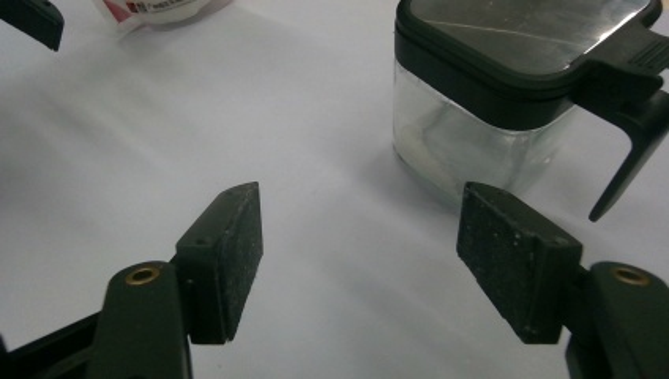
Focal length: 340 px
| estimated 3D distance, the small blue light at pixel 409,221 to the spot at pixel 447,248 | not in the image |
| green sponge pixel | can't see any green sponge |
| jar visible | yes |
